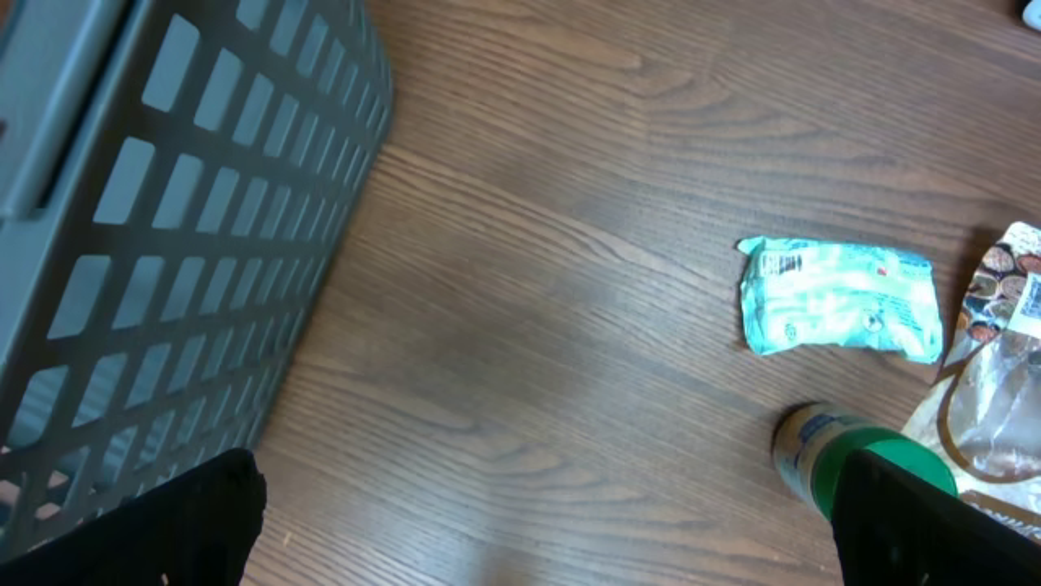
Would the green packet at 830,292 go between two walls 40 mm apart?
Nope
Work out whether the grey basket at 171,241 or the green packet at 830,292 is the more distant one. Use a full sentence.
From the camera's viewpoint, the farther of the grey basket at 171,241 and the green packet at 830,292 is the green packet.
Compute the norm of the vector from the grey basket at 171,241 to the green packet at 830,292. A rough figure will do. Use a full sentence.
The 3D distance between the grey basket at 171,241 and the green packet at 830,292 comes to 36 cm.
